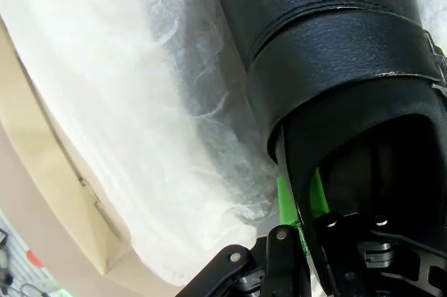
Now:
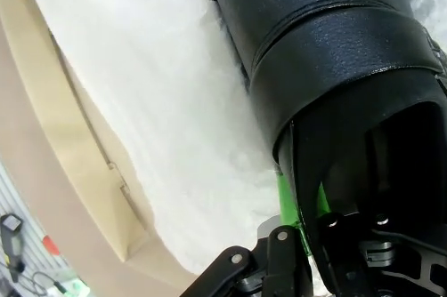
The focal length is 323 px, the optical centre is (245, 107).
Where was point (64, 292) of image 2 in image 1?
out of view
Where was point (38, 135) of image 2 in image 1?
[13, 153]
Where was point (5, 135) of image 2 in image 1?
out of view
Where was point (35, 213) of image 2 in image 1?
[17, 227]
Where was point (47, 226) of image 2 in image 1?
[29, 240]
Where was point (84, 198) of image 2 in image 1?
[59, 215]
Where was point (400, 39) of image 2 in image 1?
moved
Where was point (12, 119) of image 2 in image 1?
out of view
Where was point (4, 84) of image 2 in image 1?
out of view
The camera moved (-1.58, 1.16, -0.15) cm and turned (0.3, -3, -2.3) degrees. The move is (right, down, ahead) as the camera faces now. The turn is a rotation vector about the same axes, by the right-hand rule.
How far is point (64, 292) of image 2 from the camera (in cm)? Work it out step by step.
In image 1: out of view, so can't triangulate
Estimated depth ≈ 53.1 cm
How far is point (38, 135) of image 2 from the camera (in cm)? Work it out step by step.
In image 1: (13, 153)
Lens distortion: too large to triangulate
Estimated depth ≈ 31.4 cm
